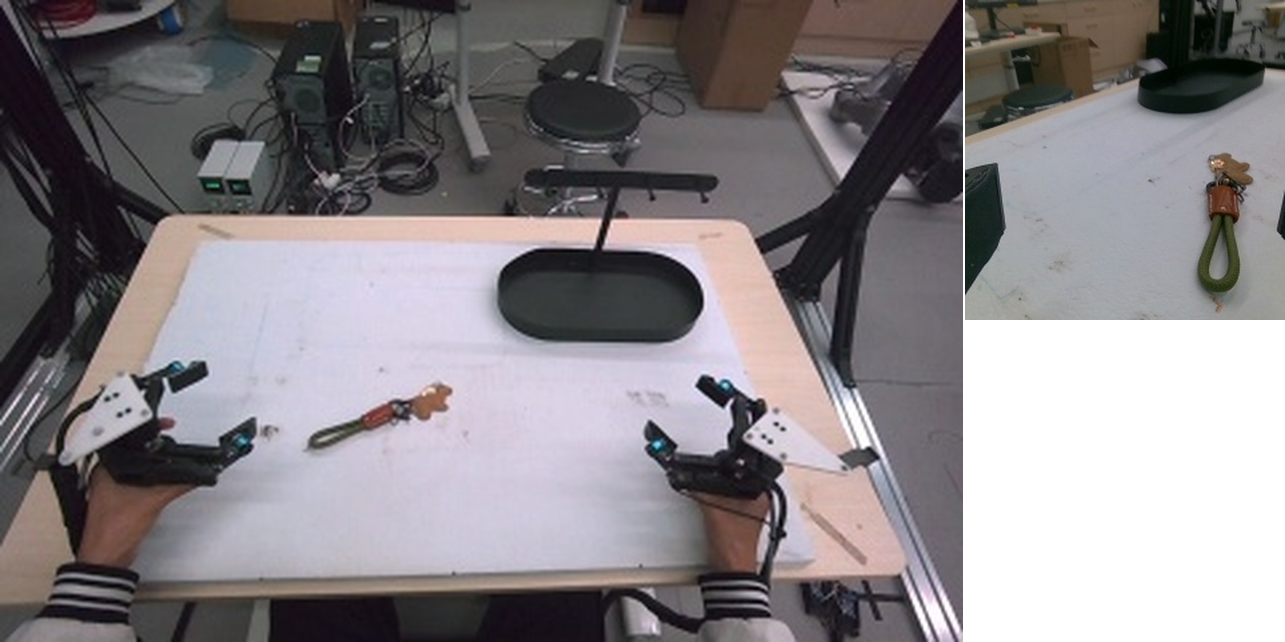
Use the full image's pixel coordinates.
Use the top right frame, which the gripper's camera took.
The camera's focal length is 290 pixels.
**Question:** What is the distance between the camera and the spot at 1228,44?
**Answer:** 3819 millimetres

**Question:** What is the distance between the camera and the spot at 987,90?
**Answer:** 1886 millimetres

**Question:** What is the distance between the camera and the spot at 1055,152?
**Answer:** 360 millimetres

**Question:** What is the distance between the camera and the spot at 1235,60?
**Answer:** 633 millimetres

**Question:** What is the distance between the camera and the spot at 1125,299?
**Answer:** 174 millimetres

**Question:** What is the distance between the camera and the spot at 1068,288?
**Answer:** 181 millimetres

